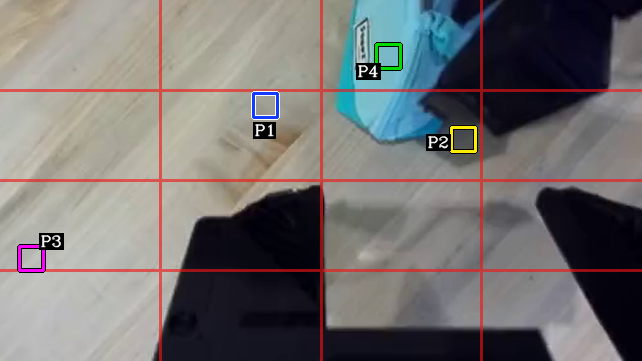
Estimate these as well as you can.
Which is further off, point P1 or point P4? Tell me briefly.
Point P1 is further.
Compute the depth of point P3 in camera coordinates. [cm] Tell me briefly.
36.6 cm, roughly.
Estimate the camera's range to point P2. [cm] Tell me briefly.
Around 33.9 cm.
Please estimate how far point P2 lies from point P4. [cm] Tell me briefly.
Close to 9.6 cm.
